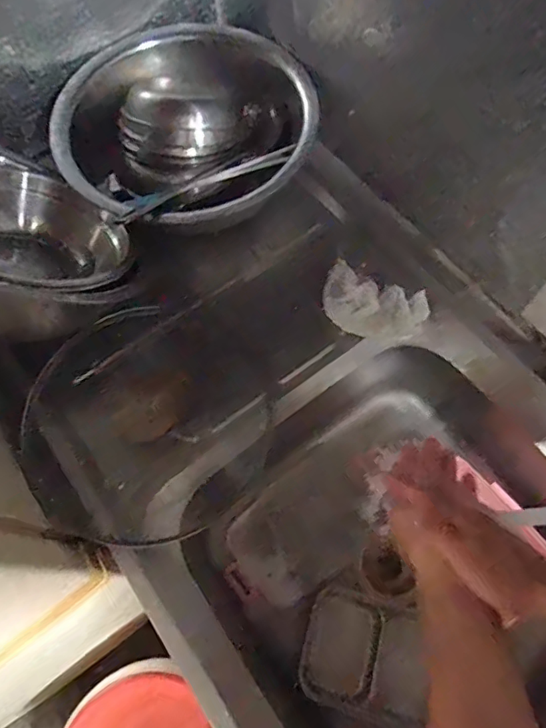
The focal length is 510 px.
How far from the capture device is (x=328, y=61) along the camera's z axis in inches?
25.14

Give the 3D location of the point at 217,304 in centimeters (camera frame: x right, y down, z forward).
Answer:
(-7.4, -7.8, 67.6)

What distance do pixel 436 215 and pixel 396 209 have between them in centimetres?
6.9

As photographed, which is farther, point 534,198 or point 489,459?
point 489,459

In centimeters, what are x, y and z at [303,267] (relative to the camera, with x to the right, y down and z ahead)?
(4.2, -13.4, 70.9)

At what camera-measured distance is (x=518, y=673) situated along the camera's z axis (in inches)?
14.82

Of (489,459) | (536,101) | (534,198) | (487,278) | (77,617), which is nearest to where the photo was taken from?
(536,101)

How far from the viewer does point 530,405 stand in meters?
0.611

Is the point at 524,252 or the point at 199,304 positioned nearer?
the point at 524,252

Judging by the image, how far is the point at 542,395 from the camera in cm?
60.5

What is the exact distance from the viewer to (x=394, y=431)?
0.759 m

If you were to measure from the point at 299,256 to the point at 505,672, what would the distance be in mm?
523

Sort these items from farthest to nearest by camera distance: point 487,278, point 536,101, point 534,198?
point 487,278 → point 534,198 → point 536,101

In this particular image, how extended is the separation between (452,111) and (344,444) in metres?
0.458

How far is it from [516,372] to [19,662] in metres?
1.110

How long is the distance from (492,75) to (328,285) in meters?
0.281

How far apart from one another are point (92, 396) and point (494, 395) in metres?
0.490

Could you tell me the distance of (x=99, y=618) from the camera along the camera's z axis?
1203 millimetres

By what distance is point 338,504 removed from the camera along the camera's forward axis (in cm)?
75.3

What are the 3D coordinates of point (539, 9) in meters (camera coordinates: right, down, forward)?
(0.204, -0.272, 0.391)

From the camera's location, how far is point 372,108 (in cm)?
63.2

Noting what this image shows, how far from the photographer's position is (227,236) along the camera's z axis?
2.321 ft
